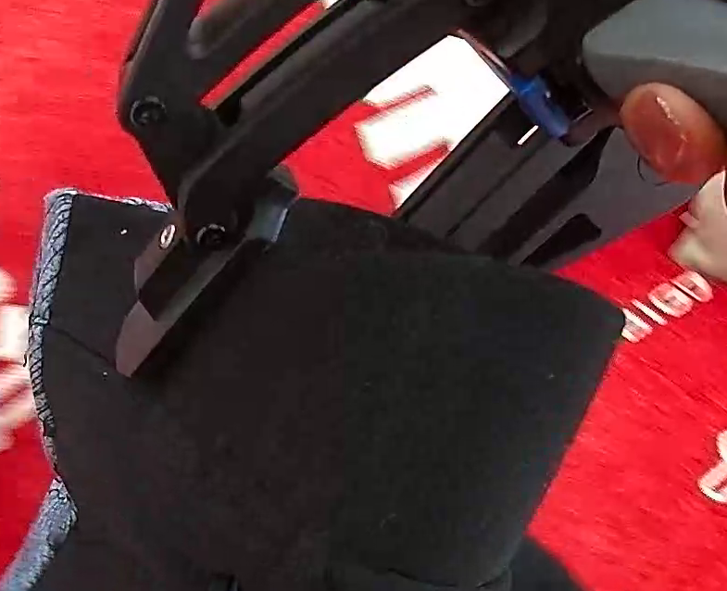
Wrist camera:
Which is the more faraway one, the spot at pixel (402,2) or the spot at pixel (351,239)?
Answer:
spot at pixel (351,239)
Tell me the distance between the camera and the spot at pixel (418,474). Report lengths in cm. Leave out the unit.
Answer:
8.7
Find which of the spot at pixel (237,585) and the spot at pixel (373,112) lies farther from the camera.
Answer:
spot at pixel (373,112)
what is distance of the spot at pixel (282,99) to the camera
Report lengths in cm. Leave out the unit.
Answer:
9.5
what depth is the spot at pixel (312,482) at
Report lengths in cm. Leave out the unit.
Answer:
9.8
